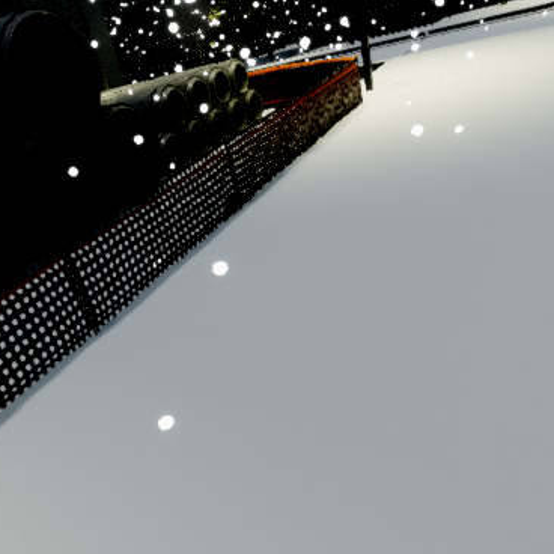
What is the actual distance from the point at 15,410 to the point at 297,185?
17.7 feet

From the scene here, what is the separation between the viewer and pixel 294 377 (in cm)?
380

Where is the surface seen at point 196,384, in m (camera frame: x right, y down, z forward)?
(-0.68, 0.89, 3.93)

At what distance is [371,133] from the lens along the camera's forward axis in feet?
32.3

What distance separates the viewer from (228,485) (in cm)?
300

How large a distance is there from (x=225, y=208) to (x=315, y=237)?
1.66m

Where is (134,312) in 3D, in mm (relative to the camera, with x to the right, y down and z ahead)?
(-1599, 395, 5185)

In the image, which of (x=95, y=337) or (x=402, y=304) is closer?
(x=402, y=304)

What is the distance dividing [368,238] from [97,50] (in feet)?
47.9

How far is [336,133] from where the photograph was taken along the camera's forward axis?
1047 centimetres

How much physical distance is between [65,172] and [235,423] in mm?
6757

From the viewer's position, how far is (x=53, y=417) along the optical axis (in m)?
3.84

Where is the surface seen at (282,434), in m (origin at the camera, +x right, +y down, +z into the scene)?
(0.02, 1.06, 3.30)

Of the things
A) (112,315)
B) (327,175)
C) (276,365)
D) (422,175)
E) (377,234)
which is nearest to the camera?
(276,365)

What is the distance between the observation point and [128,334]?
4.77 metres

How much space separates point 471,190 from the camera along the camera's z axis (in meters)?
6.36

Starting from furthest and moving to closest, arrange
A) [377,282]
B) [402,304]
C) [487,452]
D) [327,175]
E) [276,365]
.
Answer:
[327,175]
[377,282]
[402,304]
[276,365]
[487,452]

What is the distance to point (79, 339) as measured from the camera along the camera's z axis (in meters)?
4.75

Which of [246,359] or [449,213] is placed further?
[449,213]

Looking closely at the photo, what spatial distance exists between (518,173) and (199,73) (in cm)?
884

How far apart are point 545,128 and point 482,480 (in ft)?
21.9

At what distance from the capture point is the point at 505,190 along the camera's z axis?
243 inches

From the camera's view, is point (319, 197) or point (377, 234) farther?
point (319, 197)
